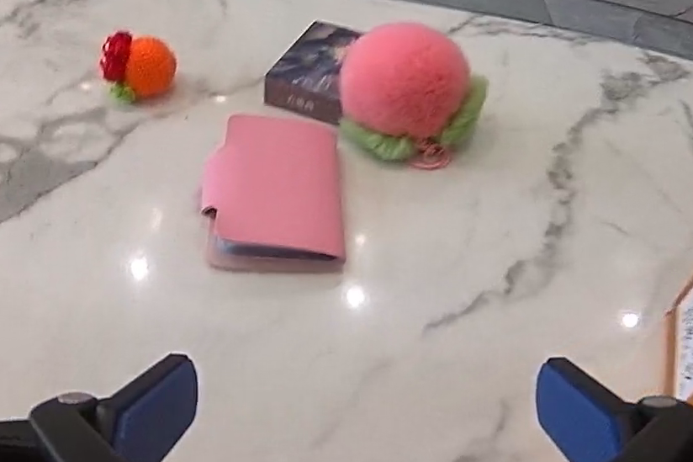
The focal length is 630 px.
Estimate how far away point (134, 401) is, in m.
0.10
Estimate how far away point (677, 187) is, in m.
0.41
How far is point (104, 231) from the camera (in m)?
0.33
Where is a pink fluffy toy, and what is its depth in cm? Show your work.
Position in the image: (410, 94)
Edge pixels: (342, 67), (475, 122)
Apparent size = sqrt((475 - 342)^2 + (122 - 67)^2) = 144 px
Real size: about 8.8 cm
Distance from the camera = focal length * real size / apparent size = 630 * 8.8 / 144 = 38.5 cm
